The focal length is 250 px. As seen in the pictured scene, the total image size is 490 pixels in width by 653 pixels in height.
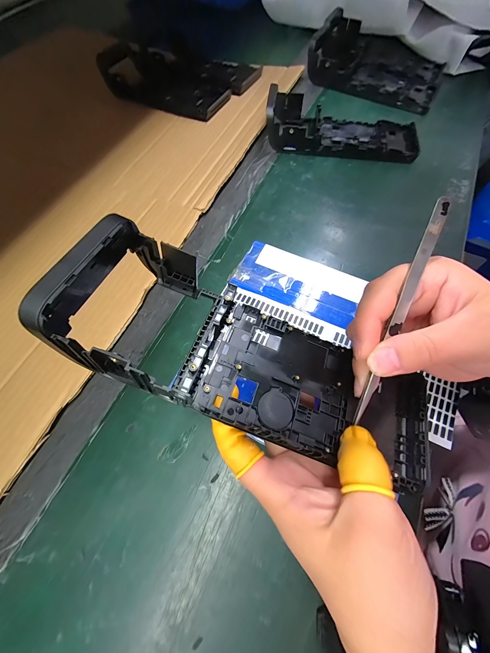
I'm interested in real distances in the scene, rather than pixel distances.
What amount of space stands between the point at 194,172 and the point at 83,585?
0.435 meters

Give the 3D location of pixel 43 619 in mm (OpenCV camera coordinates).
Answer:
(-138, 200, 172)

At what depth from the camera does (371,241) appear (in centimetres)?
29.9

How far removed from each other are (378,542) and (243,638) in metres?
0.150

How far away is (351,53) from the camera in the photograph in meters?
0.458

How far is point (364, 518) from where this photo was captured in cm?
10.0

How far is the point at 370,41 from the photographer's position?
1.631 ft

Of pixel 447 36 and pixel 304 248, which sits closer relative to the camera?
pixel 304 248

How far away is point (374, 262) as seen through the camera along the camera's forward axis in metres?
0.285

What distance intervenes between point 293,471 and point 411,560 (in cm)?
5.4

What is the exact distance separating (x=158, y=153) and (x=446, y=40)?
54.8 centimetres

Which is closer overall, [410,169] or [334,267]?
[334,267]

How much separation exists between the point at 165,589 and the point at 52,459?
0.439 feet

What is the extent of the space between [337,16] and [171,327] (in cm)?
66.8

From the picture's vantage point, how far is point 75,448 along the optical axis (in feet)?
0.710

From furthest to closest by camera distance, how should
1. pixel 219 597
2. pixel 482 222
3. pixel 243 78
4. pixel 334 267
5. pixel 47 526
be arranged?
pixel 482 222, pixel 243 78, pixel 334 267, pixel 47 526, pixel 219 597

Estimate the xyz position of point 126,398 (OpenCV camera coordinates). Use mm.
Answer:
(-108, 65, 228)

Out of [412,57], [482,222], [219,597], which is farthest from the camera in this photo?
[482,222]

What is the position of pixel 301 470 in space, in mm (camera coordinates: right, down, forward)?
(31, 78, 136)

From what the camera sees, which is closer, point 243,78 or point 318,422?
point 318,422

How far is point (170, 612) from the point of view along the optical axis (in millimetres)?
174

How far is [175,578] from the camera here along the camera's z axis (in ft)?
0.593

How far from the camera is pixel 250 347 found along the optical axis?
0.526 ft
